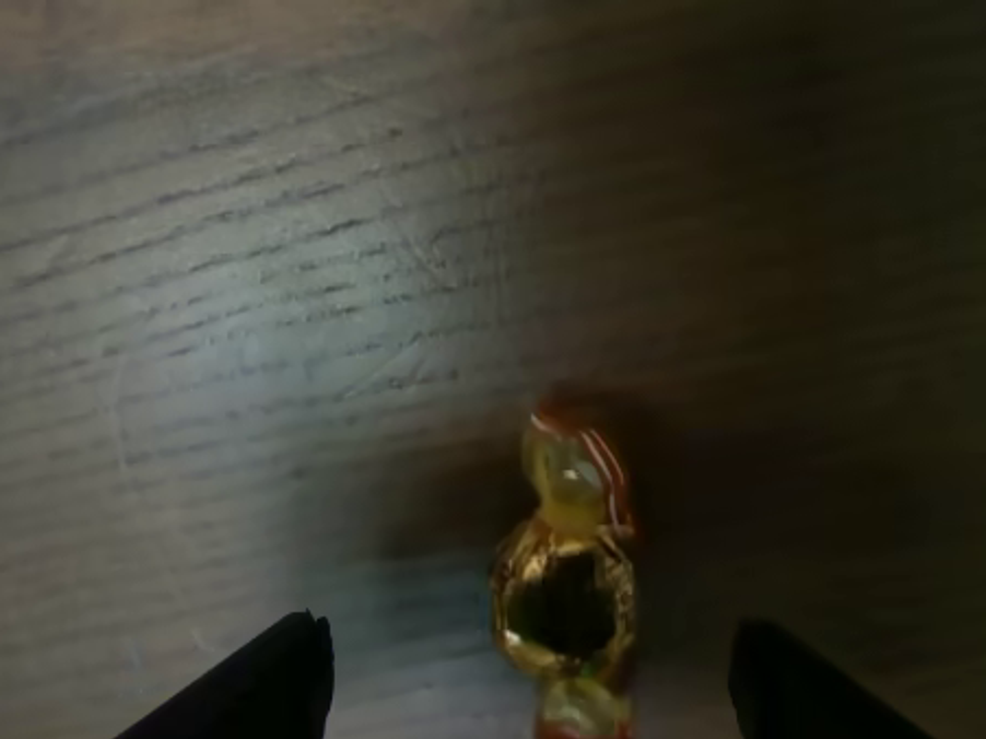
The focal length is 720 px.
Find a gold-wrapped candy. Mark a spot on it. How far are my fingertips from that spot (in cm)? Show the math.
Where the fingertips would meet: at (542, 620), depth ≈ 9.9 cm
Gold-wrapped candy: at (560, 576), depth ≈ 10.0 cm
Forward = object depth − fingertip depth = 10.0 − 9.9 = 0.1 cm
Right of the fingertips ≈ 0.3 cm
Down from the fingertips ≈ -0.6 cm
Distance = √(forward² + right² + down²) = √(0.1² + 0.3² + (-0.6)²) = 0.7 cm
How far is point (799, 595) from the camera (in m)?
0.119
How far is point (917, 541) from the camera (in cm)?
11.7
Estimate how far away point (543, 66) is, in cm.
10.1
